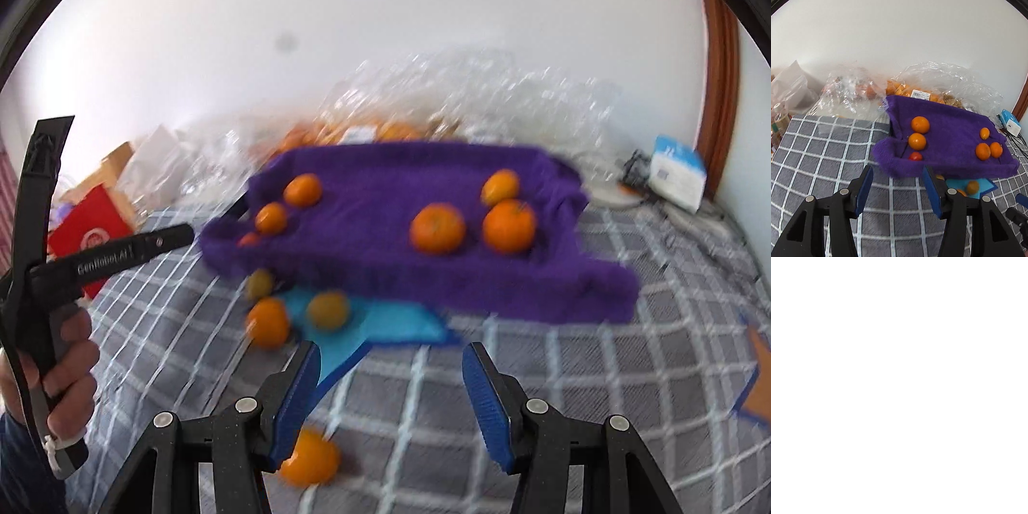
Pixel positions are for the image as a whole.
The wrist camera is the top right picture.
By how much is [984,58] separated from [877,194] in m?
0.59

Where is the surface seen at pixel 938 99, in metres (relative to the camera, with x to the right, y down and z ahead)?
(0.126, -0.093, 0.370)

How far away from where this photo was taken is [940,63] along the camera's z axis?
34.2 centimetres

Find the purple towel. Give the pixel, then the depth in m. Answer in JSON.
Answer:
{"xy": [949, 126], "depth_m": 0.305}

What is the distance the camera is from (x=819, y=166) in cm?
16.4

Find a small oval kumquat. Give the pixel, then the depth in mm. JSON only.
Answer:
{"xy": [984, 133], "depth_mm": 282}

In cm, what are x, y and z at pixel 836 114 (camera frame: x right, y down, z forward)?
(-14.3, -3.5, 25.0)

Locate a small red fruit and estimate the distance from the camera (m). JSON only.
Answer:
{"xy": [915, 156], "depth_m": 0.188}

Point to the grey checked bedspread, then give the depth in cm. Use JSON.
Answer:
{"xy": [820, 148], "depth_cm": 19.1}

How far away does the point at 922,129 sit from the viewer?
0.813 ft

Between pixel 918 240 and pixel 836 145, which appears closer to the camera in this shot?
pixel 918 240

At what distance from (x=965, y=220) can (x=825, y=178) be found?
189 millimetres

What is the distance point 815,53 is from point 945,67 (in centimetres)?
50.9

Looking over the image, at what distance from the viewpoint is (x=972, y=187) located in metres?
0.16

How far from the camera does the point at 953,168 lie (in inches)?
6.70

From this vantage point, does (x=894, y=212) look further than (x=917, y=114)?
No

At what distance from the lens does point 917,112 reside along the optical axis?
1.041 ft

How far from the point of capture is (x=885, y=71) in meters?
0.42

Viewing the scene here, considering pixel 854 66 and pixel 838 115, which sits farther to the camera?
pixel 854 66

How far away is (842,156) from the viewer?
0.19m

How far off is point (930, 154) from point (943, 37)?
0.41 metres
